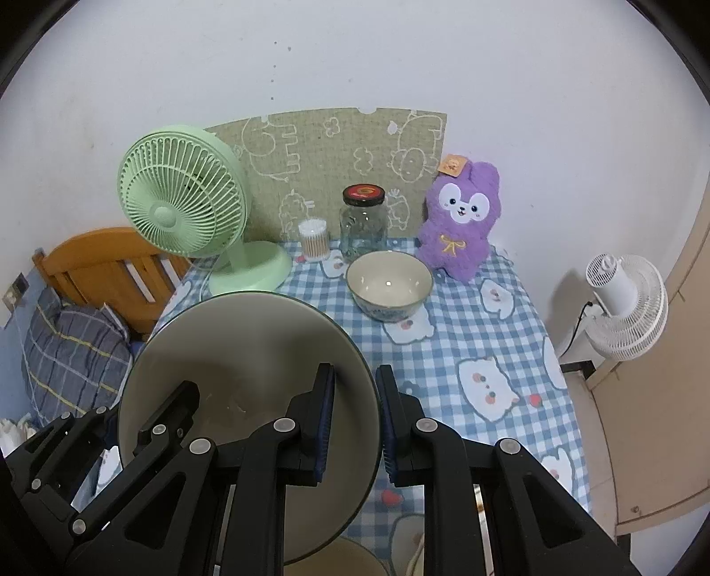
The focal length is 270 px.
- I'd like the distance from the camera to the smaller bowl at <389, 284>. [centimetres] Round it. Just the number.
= 43
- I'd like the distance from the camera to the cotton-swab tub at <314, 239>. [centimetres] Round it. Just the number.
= 48
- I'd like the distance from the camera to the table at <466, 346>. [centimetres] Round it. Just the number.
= 38
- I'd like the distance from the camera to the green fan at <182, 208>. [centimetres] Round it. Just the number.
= 27
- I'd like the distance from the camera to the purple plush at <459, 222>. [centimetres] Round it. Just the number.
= 42
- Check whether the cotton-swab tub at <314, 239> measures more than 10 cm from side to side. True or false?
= False.
